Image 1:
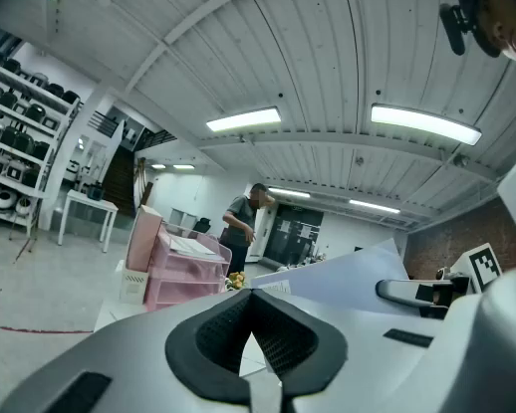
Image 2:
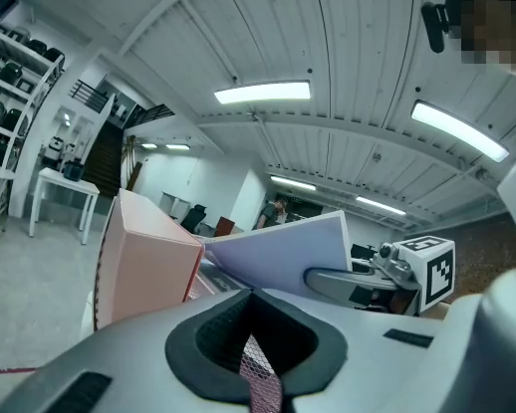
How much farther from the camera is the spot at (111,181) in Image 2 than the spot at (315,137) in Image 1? 1.17 m
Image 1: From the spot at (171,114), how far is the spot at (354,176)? About 4.15 m
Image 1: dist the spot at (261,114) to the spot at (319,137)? About 1.02 m
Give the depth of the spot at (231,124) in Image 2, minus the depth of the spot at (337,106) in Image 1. 0.97 m
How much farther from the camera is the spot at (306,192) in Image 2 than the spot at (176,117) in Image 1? 1.75 m
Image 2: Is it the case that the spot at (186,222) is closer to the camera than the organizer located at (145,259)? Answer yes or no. No
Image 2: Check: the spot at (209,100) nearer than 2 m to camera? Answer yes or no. No
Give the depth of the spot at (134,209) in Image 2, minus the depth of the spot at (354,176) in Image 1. -2.86 m
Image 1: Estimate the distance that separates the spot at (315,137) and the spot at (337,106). About 0.62 m
